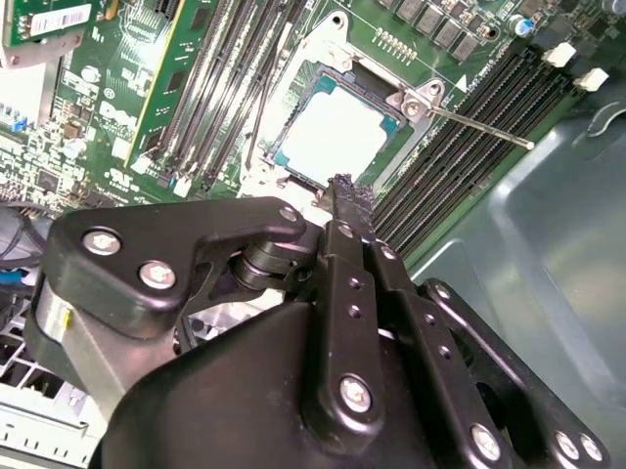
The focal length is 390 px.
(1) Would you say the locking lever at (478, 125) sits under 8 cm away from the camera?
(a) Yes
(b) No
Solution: b
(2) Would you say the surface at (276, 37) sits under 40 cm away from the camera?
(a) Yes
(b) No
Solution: a
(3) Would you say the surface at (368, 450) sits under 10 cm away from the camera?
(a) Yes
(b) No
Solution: a
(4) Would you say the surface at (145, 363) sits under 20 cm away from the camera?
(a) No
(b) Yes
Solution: b
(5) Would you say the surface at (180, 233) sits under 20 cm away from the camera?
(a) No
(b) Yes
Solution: b
